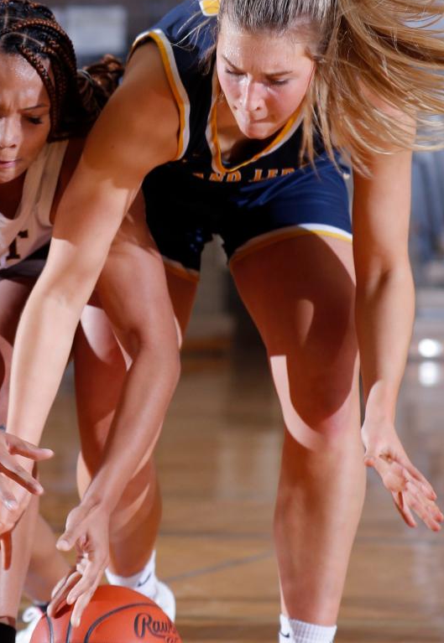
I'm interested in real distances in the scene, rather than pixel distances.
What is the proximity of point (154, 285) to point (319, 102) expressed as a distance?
0.44m

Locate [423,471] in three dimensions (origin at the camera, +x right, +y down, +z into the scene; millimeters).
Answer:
(856, 638, 6004)

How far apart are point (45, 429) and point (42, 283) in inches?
219

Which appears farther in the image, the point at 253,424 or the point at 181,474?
the point at 253,424

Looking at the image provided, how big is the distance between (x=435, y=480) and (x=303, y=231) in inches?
134

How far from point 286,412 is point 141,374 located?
35 centimetres

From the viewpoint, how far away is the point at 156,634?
241cm

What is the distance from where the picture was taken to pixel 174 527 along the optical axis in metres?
4.78

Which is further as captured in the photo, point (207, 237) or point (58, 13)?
point (58, 13)

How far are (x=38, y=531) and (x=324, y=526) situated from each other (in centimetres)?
59

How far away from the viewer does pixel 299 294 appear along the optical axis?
100 inches

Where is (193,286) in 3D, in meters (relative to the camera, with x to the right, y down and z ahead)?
(-0.06, -0.07, 2.95)

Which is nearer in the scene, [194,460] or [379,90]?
[379,90]

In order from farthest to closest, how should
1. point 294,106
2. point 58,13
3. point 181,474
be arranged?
point 58,13
point 181,474
point 294,106

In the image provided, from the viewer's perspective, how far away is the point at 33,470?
2.32 metres

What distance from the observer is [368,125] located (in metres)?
2.38

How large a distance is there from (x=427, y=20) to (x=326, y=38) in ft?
0.80

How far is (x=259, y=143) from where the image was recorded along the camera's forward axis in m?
2.49

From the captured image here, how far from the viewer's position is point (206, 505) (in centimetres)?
528

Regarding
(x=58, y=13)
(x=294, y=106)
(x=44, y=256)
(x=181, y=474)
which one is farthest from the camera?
(x=58, y=13)

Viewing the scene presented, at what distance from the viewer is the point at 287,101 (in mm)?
2230

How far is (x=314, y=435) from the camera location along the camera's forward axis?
252 centimetres

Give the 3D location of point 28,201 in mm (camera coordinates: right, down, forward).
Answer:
(-352, -219, 2519)
